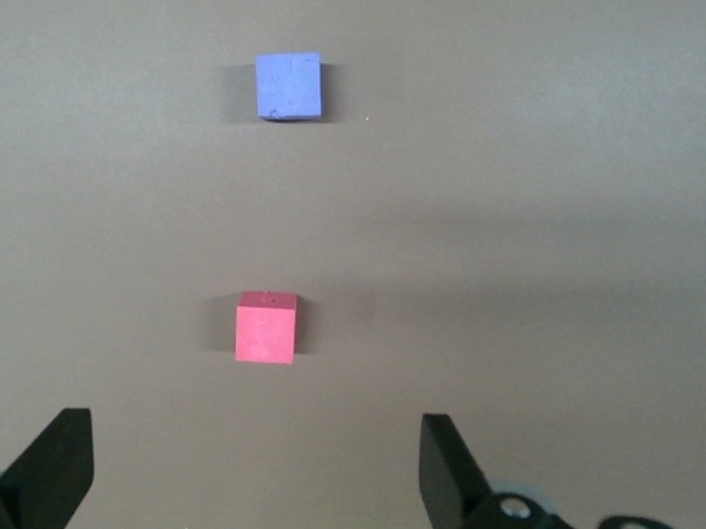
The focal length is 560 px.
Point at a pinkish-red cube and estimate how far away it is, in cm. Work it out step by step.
Position in the image: (265, 329)
Opposite edges: (264, 363), (268, 291)
Size in the image = √((268 − 264)² + (363 − 291)²) = 72 px
Physical size ≈ 7.7 cm
Depth = focal length × physical size / size in the image = 560 × 7.7 / 72 = 59.9 cm
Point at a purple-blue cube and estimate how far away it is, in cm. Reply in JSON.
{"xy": [288, 85], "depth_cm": 53.1}
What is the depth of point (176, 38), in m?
0.58
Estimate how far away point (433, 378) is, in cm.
63.4
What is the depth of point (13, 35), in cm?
58.7
